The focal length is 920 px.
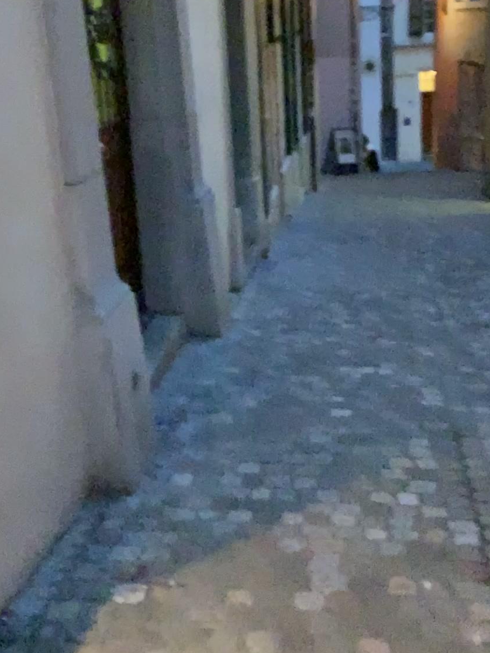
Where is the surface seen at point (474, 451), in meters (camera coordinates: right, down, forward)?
(0.88, 0.47, 3.58)

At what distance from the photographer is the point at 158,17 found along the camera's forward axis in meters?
4.62

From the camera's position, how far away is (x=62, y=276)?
3.01 meters

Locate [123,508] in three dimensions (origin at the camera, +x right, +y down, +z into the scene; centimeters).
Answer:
(-40, 60, 313)

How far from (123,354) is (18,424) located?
2.41 ft

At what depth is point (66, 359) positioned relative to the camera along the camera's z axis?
3.05 m

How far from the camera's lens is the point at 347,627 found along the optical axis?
2.44m

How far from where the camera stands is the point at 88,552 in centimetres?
284

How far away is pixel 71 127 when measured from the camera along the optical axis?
3.01m

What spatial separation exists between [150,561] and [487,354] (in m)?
2.57

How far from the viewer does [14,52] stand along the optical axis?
256cm

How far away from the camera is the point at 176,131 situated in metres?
4.79

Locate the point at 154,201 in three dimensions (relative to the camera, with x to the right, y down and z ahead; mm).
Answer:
(-485, -669, 4911)

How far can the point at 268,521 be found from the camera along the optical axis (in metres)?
3.03
